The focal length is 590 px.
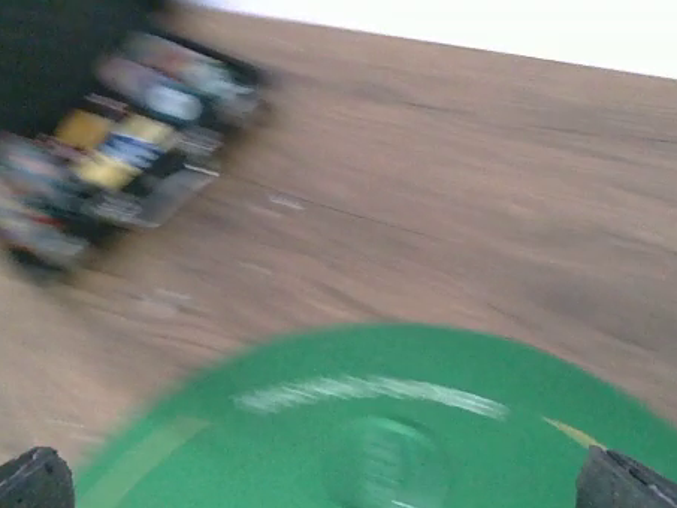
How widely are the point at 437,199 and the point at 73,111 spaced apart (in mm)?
434

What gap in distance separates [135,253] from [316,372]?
0.746 ft

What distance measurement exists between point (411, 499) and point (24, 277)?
42.4cm

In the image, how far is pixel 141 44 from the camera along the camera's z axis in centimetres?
66.9

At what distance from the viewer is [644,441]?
0.325 m

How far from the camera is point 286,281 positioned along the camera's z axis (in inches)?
18.28

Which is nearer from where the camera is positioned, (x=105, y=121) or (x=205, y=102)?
(x=205, y=102)

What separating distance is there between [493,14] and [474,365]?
1.070 ft

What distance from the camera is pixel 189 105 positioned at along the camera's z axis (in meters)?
0.590

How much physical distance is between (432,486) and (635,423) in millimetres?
121

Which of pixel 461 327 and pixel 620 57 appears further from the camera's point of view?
pixel 620 57

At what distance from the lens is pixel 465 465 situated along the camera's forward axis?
13.45 inches

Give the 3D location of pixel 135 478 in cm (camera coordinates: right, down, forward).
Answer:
(-14.0, 15.5, 39.0)

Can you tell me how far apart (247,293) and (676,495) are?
41.0 centimetres

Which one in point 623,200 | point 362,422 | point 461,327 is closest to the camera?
point 362,422

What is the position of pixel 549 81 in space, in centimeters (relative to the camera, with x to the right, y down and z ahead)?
(18.5, -15.1, 52.2)

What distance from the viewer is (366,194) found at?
498mm

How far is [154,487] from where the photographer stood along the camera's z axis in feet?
1.253

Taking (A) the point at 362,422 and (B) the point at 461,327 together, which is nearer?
(A) the point at 362,422

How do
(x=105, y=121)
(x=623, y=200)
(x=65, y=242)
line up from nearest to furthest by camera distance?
(x=623, y=200) < (x=65, y=242) < (x=105, y=121)

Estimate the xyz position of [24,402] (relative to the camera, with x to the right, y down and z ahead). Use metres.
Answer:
(-0.254, 0.121, 0.457)

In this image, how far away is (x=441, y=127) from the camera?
52.4 centimetres

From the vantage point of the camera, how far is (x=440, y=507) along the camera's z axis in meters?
0.331
